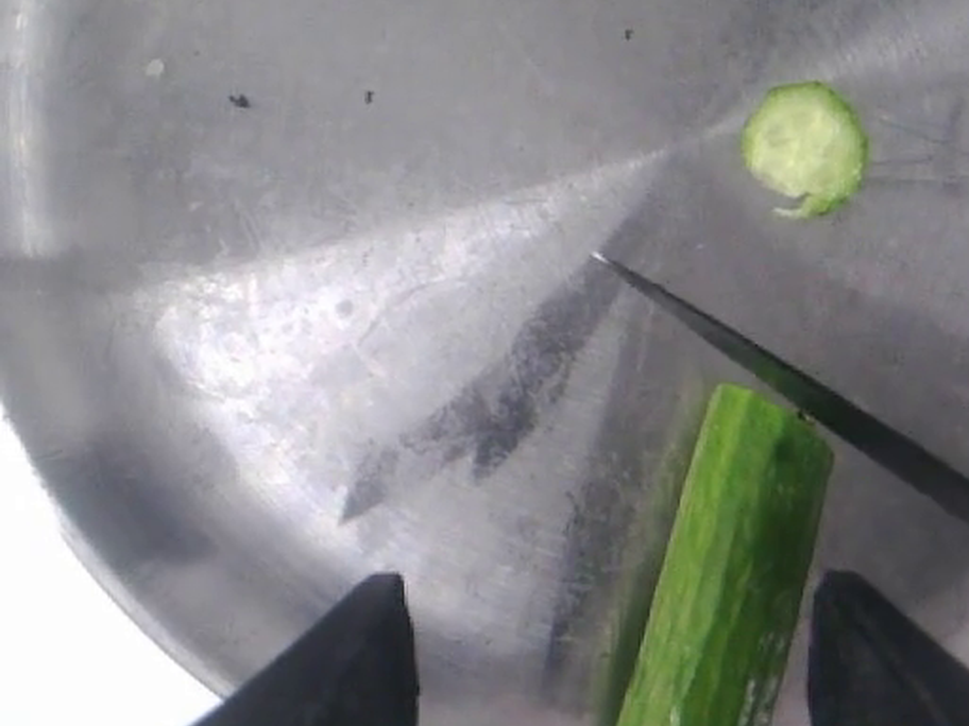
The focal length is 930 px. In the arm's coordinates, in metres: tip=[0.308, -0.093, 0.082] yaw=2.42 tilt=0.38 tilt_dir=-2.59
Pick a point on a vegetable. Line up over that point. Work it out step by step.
Vegetable: at (718, 605)
Where the gripper would land: (575, 562)
Offset right in the picture ≈ 0.017 m
Offset up in the picture ≈ 0.000 m
Picture right, in the arm's axes = (cos(yaw), sin(yaw)) = (cos(2.42), sin(2.42)) = (-0.751, 0.661)
Picture up, in the arm's axes = (-sin(yaw), cos(yaw)) = (-0.661, -0.751)
Move = offset right × picture right + offset up × picture up = 0.017 × (-0.751, 0.661) + 0.000 × (-0.661, -0.751) = (-0.013, 0.011) m
New position = tip + move = (0.308, -0.093) + (-0.013, 0.011) = (0.295, -0.082) m
Distance to move = √((-0.013)² + 0.011²) = 0.017 m
Lined up before the move (within 0.02 m)? 0.017 < 0.02, so yes
